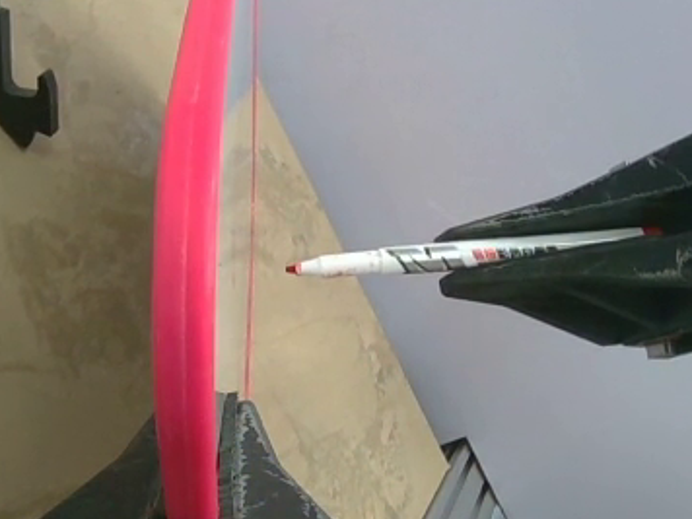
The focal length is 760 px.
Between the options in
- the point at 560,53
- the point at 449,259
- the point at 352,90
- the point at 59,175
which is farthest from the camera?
the point at 352,90

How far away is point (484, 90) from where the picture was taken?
67.1 cm

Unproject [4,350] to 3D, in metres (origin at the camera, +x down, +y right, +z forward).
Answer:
(0.039, -0.147, 0.309)

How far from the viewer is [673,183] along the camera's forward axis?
0.864 ft

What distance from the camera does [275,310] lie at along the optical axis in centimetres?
54.1

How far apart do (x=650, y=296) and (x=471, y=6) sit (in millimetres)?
438

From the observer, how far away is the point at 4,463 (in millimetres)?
284

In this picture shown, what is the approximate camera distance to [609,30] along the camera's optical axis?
2.074 ft

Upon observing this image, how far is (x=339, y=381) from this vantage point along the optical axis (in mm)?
581

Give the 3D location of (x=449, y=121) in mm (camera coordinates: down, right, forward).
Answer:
(-120, 89, 685)

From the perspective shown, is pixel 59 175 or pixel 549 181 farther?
pixel 549 181

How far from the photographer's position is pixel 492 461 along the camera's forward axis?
0.74 metres

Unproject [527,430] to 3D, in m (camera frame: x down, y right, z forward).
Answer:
(0.159, 0.166, 0.719)

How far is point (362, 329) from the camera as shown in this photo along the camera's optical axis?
66.2 centimetres

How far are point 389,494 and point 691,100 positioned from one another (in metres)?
0.38

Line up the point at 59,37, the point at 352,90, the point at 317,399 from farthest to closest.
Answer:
the point at 352,90 → the point at 317,399 → the point at 59,37

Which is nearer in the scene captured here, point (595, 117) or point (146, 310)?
point (146, 310)

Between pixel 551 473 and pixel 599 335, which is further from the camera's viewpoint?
pixel 551 473

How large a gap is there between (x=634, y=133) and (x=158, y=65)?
0.38 meters

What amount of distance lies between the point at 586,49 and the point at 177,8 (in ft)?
1.08

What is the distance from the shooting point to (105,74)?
47.5 centimetres

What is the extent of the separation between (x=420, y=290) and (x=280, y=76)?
0.792 feet

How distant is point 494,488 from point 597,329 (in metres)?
0.48
